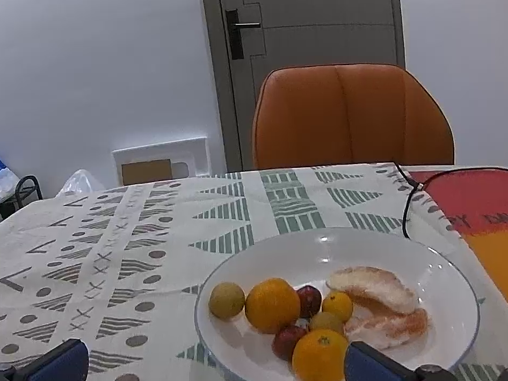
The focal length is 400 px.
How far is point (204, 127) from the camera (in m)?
1.780
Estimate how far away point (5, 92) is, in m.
1.740
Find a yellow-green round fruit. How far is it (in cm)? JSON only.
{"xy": [228, 296], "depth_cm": 28.4}
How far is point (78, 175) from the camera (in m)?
1.768
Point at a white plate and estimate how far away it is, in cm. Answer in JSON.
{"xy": [299, 257], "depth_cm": 34.6}
